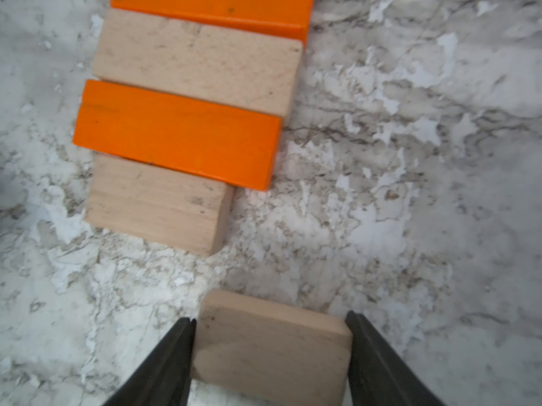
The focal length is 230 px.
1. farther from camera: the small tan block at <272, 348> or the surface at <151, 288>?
The surface at <151, 288>.
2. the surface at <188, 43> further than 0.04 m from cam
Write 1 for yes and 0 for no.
1
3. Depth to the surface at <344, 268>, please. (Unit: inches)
Around 3.9 in.
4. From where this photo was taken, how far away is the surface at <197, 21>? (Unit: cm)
Around 9.4 cm.
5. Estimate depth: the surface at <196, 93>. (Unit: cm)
Around 9.1 cm.
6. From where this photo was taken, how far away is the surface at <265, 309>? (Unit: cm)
Around 8.6 cm.
